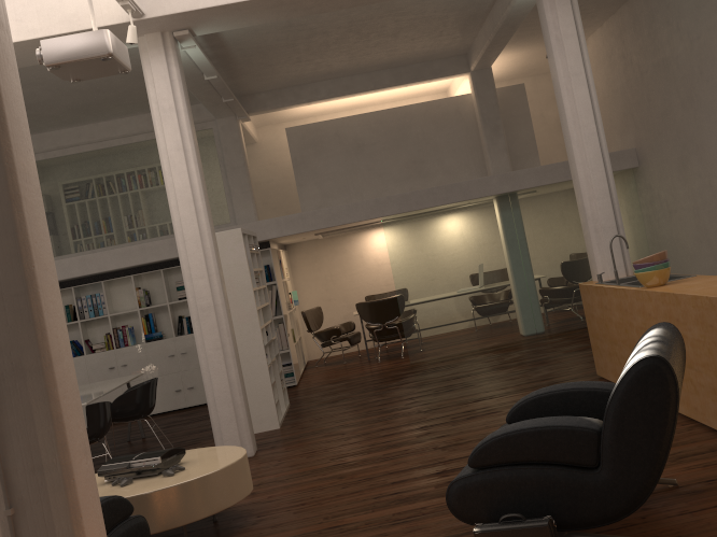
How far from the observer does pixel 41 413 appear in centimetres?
475

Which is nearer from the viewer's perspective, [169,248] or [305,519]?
[305,519]

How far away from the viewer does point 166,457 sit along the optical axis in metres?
8.03

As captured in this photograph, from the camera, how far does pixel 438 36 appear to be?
15467 millimetres

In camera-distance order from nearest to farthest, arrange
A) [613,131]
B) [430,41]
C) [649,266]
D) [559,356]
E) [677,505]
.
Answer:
1. [677,505]
2. [649,266]
3. [559,356]
4. [430,41]
5. [613,131]

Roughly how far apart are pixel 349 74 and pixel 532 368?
682 centimetres

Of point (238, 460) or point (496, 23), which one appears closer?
point (238, 460)

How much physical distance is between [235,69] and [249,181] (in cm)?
278

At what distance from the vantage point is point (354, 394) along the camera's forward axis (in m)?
14.5

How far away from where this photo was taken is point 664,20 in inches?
551

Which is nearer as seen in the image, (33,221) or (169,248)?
(33,221)

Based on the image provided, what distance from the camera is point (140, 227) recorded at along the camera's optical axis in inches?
693

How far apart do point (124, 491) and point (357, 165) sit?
11.2 metres

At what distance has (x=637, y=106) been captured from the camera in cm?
1602

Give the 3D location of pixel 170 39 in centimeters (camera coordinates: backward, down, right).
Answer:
(-1109, -266, -217)

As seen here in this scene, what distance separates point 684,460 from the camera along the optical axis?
7198mm

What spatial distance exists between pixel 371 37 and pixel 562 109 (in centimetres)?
441

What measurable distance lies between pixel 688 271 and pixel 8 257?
497 inches

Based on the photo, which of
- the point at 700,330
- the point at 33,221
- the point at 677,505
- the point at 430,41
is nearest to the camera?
the point at 33,221

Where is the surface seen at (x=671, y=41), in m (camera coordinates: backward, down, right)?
(-13.91, -3.39, 4.67)

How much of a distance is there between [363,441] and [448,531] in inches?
156

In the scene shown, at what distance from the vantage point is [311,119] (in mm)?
21388

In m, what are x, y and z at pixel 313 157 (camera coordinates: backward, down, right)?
(-18.02, -2.10, -0.84)
